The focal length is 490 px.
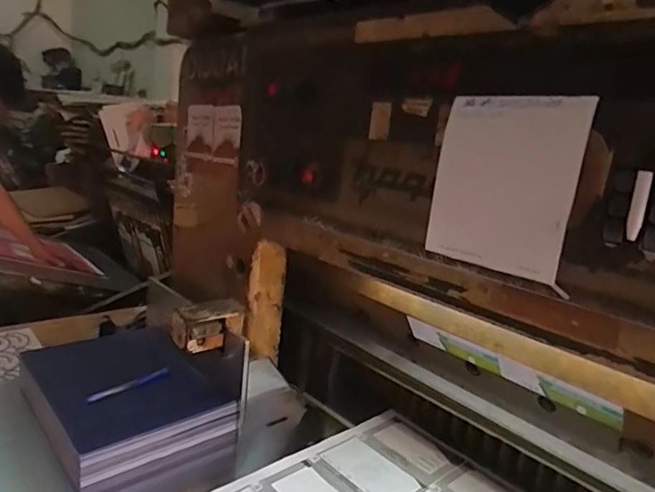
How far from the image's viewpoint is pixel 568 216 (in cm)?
38.8

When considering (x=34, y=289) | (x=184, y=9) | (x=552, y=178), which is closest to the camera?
(x=552, y=178)

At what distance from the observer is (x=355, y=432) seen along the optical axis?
0.831m

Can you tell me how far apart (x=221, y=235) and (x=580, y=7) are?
65.4 cm

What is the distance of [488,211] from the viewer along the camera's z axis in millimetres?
437

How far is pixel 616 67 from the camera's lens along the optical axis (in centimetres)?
35.7

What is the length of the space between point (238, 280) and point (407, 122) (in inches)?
17.95

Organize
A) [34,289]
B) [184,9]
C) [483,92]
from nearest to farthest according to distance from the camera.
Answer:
[483,92], [184,9], [34,289]

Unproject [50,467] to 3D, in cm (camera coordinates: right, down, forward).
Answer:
(-38.6, 30.9, 67.8)

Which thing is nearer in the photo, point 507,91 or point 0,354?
point 507,91

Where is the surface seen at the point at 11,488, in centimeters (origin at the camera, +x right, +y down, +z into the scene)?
(-40.9, 31.4, 63.0)

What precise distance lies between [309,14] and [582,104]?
342 mm

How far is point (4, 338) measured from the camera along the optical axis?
111.3cm

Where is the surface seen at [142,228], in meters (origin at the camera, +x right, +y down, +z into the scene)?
(-0.672, -0.064, 1.772)

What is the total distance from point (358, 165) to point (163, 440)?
0.484 metres

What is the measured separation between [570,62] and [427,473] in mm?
619

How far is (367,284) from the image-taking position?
0.702 metres

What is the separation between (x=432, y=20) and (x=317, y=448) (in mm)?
634

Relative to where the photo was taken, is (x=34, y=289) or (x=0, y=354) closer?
(x=0, y=354)

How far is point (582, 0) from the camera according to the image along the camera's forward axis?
1.198 feet

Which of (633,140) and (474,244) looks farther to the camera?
(474,244)

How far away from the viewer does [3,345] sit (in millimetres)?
1094

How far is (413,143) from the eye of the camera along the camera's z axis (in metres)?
0.495
